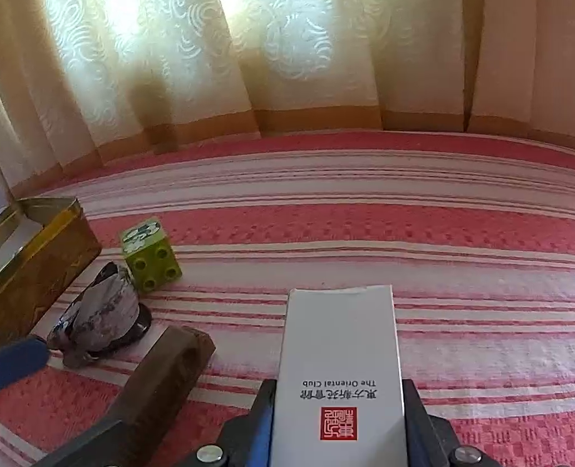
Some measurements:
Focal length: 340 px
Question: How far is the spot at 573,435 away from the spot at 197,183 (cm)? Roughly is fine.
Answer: 36 cm

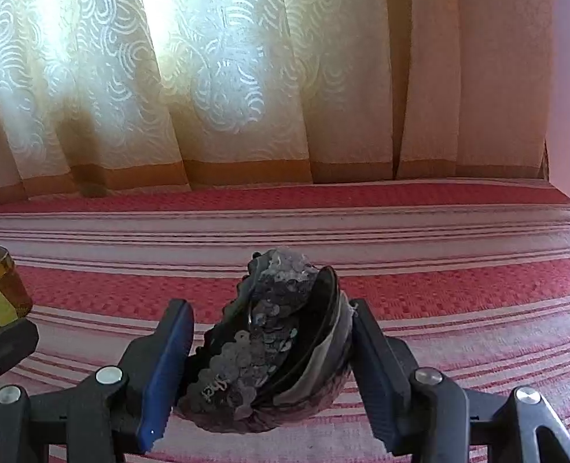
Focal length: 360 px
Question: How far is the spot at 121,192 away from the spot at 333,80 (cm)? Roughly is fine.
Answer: 30 cm

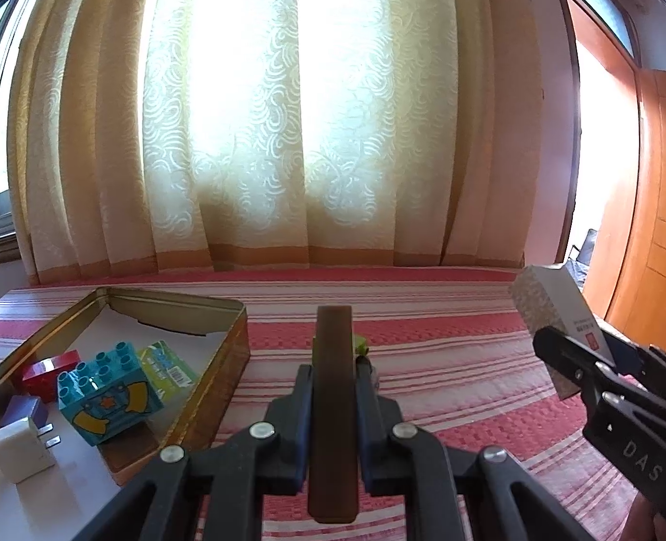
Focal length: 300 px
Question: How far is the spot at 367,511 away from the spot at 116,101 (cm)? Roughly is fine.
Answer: 54 cm

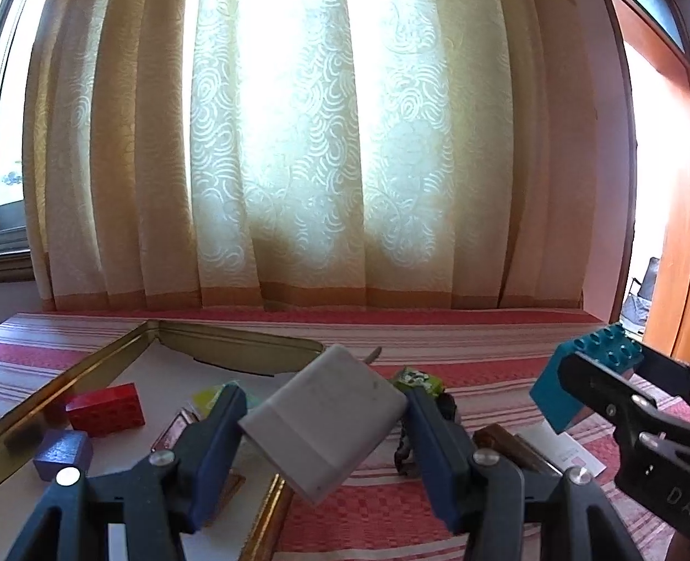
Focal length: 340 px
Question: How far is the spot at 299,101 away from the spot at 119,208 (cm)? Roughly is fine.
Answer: 30 cm

